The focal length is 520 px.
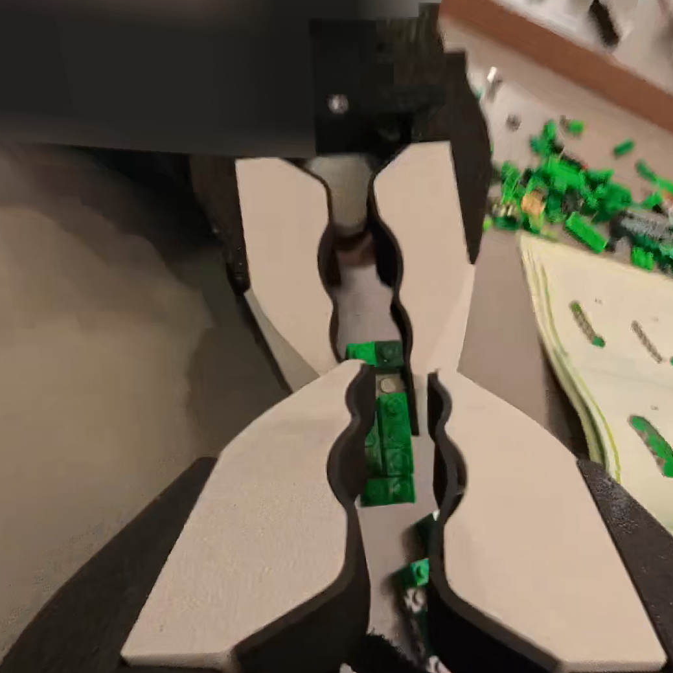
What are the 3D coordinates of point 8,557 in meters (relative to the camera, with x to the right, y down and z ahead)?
(-0.096, 0.067, 0.161)

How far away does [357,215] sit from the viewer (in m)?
0.202

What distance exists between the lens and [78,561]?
16.5 centimetres

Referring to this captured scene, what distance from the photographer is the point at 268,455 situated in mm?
94

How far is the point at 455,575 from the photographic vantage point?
6.7 centimetres

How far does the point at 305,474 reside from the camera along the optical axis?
0.291ft

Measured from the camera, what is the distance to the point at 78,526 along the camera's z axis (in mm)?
171

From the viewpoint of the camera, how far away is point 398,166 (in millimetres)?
172

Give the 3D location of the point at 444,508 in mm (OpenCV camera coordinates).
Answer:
(21, 33, 95)

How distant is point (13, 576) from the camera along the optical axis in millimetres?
158

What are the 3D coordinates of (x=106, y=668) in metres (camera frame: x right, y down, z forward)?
(-0.027, 0.039, 0.060)

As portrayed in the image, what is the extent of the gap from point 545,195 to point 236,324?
0.248 meters

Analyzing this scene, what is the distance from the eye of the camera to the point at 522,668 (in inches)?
2.25
